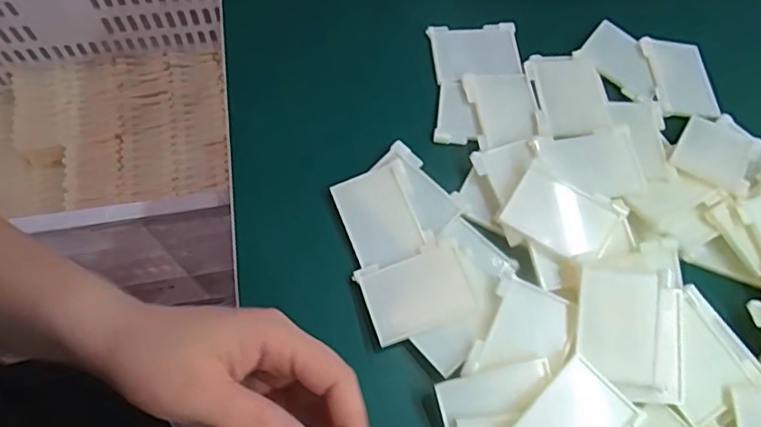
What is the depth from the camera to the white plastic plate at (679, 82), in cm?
42.4
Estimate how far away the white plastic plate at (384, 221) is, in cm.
35.8
